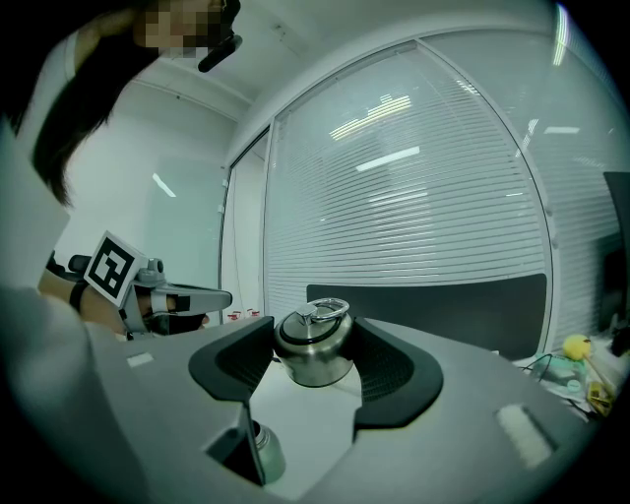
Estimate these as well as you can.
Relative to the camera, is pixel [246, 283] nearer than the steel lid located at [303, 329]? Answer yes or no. No
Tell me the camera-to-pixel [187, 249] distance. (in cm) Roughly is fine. ~120 centimeters
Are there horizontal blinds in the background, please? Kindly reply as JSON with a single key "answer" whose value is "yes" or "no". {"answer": "yes"}
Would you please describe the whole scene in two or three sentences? This wide-angle view shows an indoor room with pale walls and large glass panels with blinds behind them. In the foreground, two black jaws are around a shiny metal object above a light surface, with a dark panel behind it. A person is partly visible on the left near a device bearing a black-and-white square marker, and there is some clutter on the right.
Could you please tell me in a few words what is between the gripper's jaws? A silver metal object with a ring on top.
